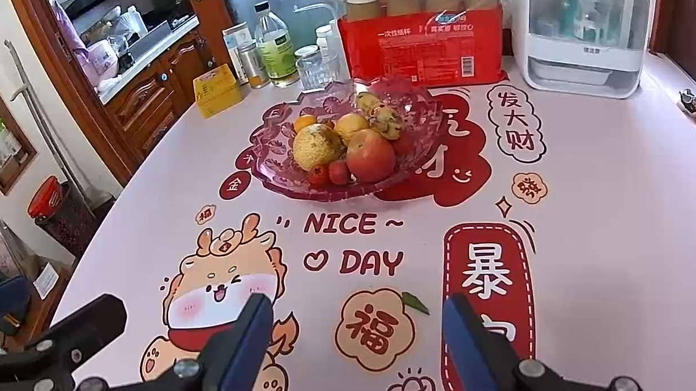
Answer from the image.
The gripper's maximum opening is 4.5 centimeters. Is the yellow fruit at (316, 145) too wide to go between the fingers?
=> Yes
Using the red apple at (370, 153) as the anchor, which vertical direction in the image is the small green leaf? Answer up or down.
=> down
